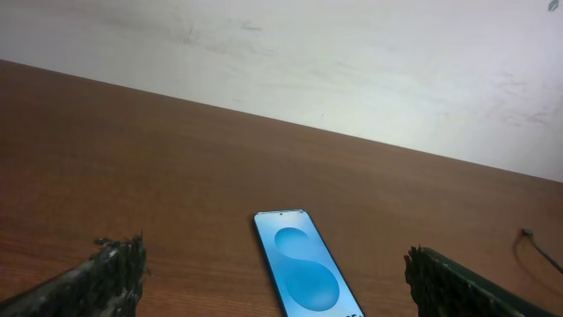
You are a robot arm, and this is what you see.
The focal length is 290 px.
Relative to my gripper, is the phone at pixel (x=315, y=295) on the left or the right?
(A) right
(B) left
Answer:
A
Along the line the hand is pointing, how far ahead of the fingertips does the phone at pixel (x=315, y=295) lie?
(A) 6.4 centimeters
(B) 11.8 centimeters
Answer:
B
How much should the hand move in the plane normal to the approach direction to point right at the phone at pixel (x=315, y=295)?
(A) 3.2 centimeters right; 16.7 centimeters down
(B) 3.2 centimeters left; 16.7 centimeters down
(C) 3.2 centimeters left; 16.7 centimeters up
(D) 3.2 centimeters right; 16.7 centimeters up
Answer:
A
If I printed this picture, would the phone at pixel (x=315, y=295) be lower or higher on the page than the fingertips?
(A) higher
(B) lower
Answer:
B
